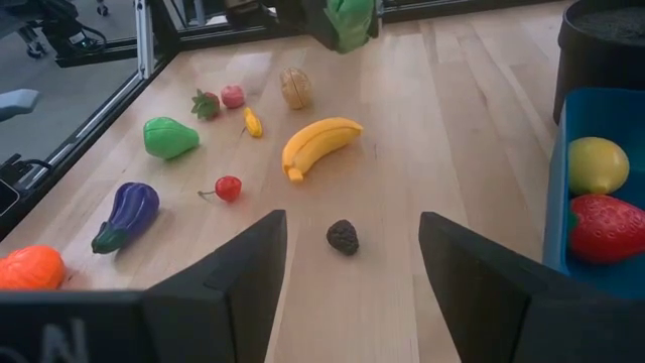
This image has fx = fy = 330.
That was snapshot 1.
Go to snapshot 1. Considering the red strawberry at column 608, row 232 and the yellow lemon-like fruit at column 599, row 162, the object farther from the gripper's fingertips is the yellow lemon-like fruit.
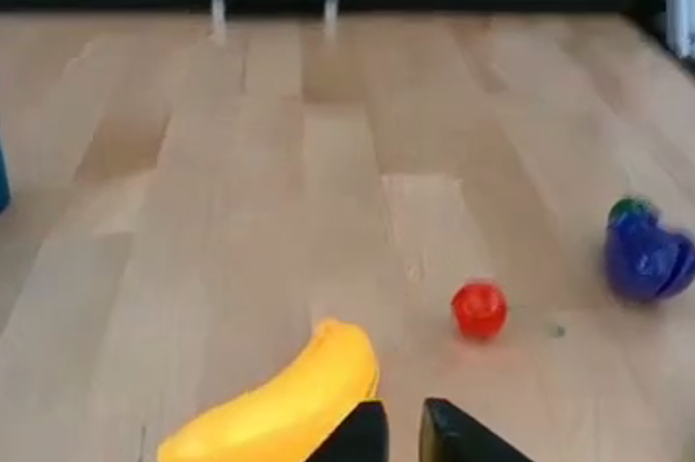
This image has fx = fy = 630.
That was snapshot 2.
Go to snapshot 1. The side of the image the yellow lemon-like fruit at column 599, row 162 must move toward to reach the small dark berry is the left.
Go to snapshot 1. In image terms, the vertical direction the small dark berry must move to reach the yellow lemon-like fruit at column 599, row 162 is up.
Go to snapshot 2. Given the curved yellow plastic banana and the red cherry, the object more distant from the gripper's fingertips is the red cherry.
